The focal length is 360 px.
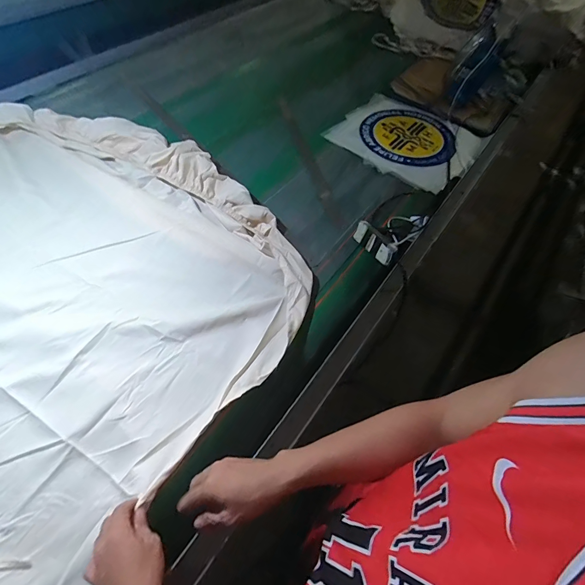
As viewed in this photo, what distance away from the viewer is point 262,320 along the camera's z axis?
0.71 meters

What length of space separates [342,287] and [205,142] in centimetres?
100.1

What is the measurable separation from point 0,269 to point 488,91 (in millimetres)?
1501

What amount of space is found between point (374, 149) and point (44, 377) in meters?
0.98

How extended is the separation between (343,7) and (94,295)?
2196mm

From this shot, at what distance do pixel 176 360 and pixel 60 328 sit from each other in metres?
0.23

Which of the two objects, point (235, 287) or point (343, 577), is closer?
point (343, 577)

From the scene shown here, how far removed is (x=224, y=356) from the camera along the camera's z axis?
0.68 meters

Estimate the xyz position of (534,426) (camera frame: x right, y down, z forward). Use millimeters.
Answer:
(173, 96, 258)

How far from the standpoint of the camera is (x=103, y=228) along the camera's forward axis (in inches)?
32.18

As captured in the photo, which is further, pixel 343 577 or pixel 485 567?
pixel 343 577

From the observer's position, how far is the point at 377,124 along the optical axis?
1.11m

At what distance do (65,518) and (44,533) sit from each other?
0.03 metres

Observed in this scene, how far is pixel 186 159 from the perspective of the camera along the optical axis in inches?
35.99

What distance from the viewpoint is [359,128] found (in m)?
1.10

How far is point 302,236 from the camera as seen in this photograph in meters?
0.88

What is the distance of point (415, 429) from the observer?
0.44 meters

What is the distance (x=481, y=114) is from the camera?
1226 millimetres

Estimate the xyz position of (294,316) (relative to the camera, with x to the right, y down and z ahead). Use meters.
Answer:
(0.004, 0.047, 0.708)

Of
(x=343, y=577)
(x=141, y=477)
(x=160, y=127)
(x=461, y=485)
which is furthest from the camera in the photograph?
(x=160, y=127)

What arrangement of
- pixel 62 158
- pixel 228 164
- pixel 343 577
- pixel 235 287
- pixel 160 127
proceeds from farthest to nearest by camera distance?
pixel 228 164 > pixel 160 127 > pixel 62 158 > pixel 235 287 > pixel 343 577

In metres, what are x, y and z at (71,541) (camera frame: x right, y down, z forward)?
(-0.309, 0.349, 0.506)

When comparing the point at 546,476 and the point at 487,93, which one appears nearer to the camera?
the point at 546,476
